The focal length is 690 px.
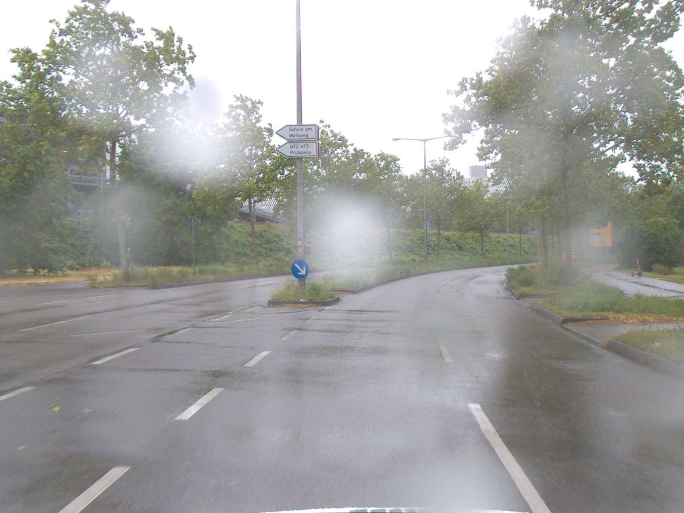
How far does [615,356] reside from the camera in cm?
1053

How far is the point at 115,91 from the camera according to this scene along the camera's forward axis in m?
28.2

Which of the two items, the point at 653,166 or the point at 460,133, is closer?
the point at 653,166

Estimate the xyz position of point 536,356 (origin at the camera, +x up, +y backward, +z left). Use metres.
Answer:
(-1.44, -10.27, -2.92)

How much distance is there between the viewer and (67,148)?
2563cm

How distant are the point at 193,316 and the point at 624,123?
14.5 meters

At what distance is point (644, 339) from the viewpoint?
1107 cm

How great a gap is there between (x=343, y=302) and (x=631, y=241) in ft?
128

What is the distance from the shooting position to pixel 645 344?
35.7 feet

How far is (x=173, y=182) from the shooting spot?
230 ft

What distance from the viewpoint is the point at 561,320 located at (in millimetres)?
16450

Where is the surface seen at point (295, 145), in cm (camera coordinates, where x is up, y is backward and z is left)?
(322, -2098, 142)

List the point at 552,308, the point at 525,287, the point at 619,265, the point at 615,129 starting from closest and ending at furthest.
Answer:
the point at 552,308 < the point at 615,129 < the point at 525,287 < the point at 619,265

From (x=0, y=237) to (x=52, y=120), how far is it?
936 centimetres

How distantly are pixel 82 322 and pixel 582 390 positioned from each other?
10.7 meters

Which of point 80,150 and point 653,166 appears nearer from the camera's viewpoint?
point 653,166

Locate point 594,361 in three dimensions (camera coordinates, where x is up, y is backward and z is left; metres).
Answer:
(-1.46, -9.97, -3.69)

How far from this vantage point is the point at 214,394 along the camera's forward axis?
727 centimetres

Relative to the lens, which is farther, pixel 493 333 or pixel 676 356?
pixel 493 333

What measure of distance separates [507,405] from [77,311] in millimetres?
12987

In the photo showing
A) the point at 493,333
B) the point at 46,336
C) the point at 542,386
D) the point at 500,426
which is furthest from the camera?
the point at 493,333

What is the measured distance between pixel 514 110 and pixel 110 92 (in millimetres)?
17608

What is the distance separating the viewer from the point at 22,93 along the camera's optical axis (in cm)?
2753
